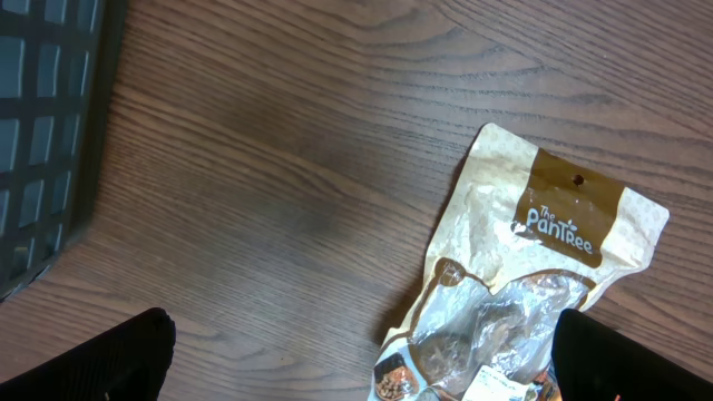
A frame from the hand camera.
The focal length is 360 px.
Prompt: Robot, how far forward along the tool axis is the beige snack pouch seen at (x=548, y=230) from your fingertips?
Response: Close to 14.1 cm.

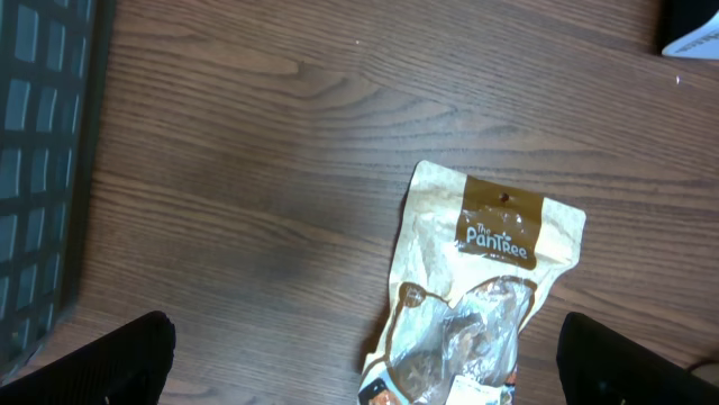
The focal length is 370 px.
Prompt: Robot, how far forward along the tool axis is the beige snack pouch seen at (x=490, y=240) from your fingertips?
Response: Close to 17.7 cm.

